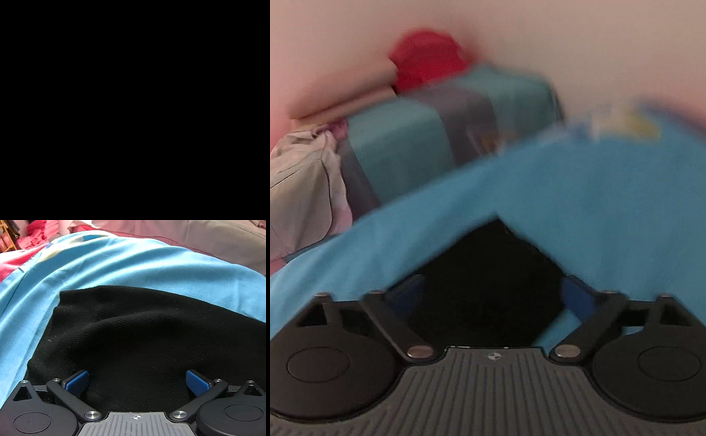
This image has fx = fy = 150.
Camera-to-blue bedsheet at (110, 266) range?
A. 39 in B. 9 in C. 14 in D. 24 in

B

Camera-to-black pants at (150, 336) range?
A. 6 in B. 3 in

A

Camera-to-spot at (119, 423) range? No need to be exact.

2 in

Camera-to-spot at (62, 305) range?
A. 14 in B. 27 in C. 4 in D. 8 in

D

